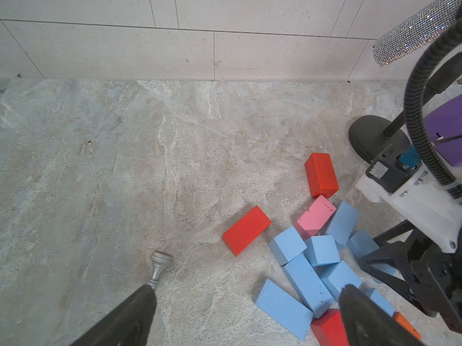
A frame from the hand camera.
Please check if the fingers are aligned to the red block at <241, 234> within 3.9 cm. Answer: No.
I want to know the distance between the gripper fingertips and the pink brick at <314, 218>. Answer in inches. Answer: Approximately 7.2 in.
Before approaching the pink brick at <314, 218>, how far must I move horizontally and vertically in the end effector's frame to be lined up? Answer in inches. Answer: 3.5 in to the right, then 2.7 in down.
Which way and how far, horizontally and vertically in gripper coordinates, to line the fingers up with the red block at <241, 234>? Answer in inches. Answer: 0.3 in to the left, then 2.8 in down.
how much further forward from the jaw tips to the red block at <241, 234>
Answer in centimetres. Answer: Approximately 11.7 cm.
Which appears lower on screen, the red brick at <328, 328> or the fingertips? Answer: The red brick at <328, 328>.
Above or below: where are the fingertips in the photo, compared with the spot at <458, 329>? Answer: Above.
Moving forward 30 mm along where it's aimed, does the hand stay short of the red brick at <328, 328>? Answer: Yes.
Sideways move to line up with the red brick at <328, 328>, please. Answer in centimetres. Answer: 7.8 cm to the right.
